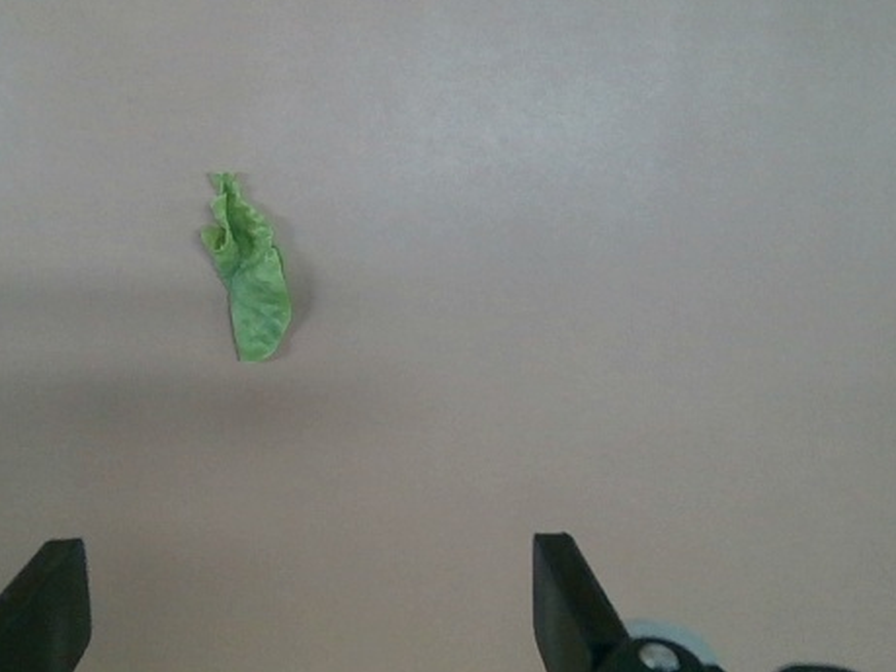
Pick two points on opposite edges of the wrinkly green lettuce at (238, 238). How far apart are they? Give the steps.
Real span ≈ 14.6 cm
Opposite edges: (218, 174), (274, 351)
Span in pixels = √((274 - 218)² + (351 - 174)²) = 186 px
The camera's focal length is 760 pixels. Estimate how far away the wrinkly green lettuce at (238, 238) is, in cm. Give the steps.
Distance from the camera = focal length × real span / span in pixels = 760 × 14.6 / 186 = 59.7 cm
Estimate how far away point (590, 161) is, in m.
0.587
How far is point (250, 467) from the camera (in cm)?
62.2
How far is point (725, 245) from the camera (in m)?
0.593
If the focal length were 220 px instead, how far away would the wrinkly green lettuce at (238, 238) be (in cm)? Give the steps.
Distance from the camera = focal length × real span / span in pixels = 220 × 14.6 / 186 = 17.3 cm
